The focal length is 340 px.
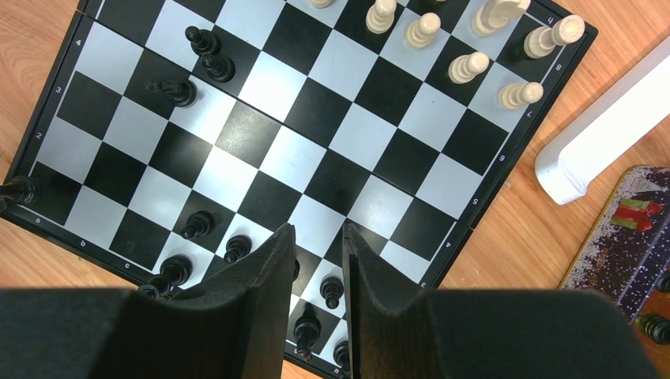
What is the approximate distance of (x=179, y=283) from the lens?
21.7cm

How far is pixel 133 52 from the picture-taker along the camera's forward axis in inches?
8.01

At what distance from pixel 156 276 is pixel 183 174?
0.207 ft

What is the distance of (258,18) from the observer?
0.201 m

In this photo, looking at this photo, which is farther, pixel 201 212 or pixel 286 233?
pixel 201 212

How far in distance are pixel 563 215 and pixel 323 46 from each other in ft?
0.655

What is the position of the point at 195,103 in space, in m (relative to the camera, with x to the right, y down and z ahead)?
(-0.083, -0.052, 0.208)

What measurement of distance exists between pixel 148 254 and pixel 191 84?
11.3cm

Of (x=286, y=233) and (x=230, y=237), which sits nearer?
(x=286, y=233)

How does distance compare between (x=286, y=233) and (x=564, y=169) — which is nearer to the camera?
(x=286, y=233)

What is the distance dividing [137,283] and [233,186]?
0.308ft

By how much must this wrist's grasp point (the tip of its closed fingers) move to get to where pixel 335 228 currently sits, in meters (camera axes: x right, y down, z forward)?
(0.008, 0.007, 0.070)

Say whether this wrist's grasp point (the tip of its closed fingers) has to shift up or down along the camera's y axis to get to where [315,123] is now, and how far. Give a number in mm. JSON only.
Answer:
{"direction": "up", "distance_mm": 59}

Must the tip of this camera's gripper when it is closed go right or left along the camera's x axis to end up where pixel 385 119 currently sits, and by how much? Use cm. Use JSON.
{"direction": "right", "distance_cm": 3.9}

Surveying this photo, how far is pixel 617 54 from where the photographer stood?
0.220 metres

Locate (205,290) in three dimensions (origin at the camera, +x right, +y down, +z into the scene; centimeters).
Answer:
(-2.9, 2.3, 7.7)

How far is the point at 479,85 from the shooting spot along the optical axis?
0.678 ft

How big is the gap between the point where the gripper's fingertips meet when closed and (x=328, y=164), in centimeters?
7.3

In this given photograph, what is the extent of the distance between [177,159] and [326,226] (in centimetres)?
10.3

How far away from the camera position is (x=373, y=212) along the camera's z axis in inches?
8.59

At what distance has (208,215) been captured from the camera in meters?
0.216

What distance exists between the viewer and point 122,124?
21.0 centimetres

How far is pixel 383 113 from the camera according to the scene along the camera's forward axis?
209mm

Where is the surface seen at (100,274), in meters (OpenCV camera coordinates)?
(-0.165, 0.062, 0.242)

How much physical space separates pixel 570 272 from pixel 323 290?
17.5cm
